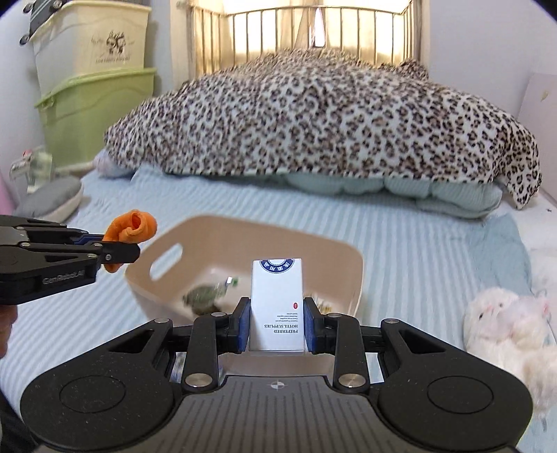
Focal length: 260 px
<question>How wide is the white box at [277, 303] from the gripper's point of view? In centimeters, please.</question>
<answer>2.6 centimeters.</answer>
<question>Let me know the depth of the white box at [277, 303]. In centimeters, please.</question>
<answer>12.7 centimeters.</answer>
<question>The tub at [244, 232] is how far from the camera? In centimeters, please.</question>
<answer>42.5 centimeters.</answer>
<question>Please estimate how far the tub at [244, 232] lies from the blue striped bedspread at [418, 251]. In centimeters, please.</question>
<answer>37.3 centimeters.</answer>
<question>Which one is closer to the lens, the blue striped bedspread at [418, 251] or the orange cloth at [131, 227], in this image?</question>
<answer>The orange cloth.</answer>
